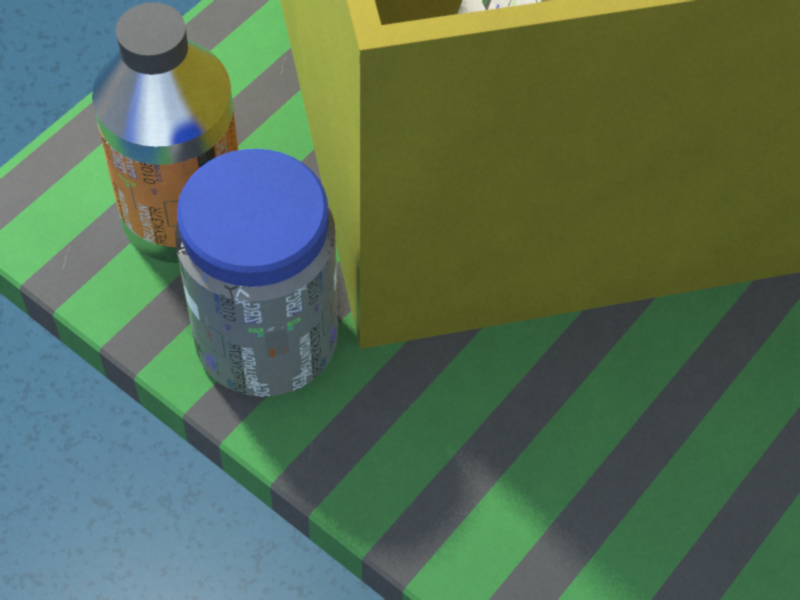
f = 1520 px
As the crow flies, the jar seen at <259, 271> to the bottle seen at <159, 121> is 0.09 m.
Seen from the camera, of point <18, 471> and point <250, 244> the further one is point <18, 471>.
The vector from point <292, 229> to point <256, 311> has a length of 0.04 m.
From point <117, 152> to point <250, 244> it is 0.10 m.
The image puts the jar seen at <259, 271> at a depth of 0.63 m.
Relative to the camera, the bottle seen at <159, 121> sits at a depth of 0.67 m.
